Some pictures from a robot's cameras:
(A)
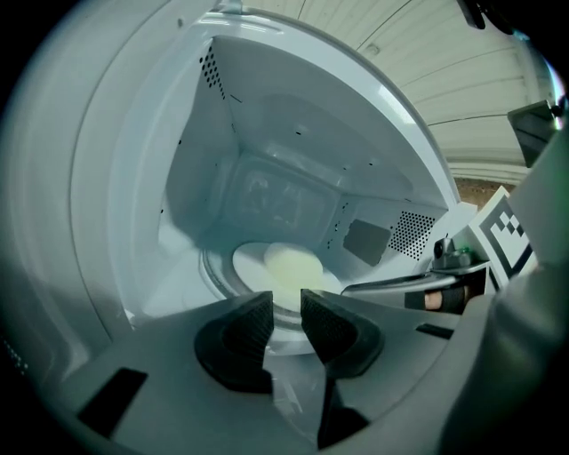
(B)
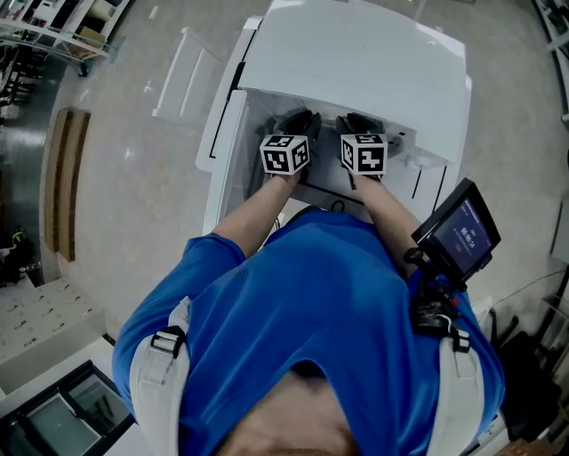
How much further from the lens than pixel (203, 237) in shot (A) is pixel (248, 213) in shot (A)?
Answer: 120 mm.
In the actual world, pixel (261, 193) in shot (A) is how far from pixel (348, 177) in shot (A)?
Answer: 187 mm.
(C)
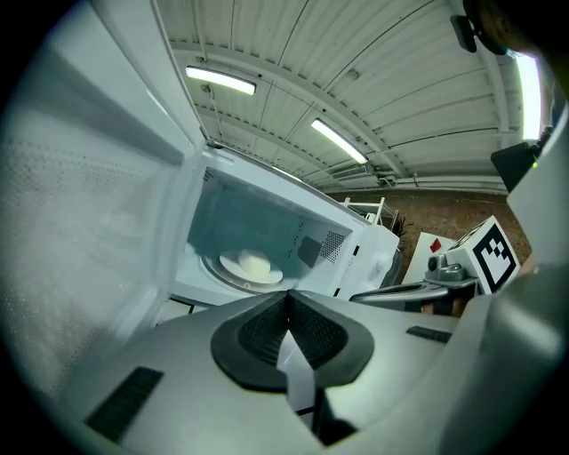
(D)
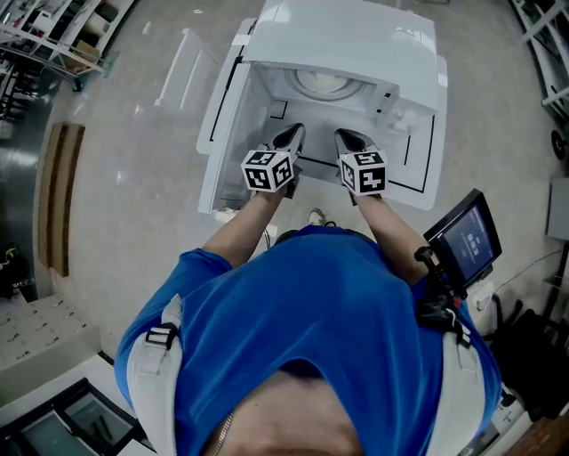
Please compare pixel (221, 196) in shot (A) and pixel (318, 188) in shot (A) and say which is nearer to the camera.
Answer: Pixel (221, 196) in shot (A).
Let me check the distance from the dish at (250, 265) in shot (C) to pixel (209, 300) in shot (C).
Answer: 107 mm.
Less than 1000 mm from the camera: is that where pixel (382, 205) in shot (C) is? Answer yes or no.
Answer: No.
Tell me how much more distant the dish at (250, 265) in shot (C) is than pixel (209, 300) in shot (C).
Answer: 83 mm.
